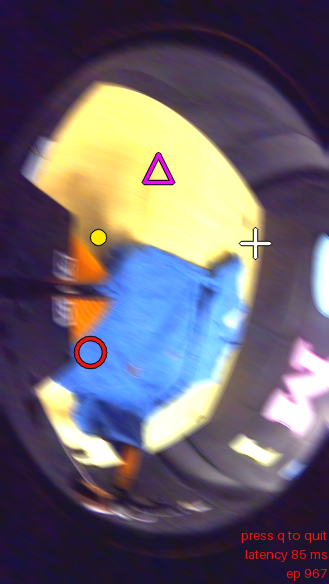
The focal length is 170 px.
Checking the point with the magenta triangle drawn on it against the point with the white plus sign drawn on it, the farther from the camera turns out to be the point with the white plus sign drawn on it.
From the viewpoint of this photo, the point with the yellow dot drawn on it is 193 mm away.
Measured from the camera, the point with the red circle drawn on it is 205 mm away.
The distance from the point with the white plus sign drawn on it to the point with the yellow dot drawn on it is 631 mm.
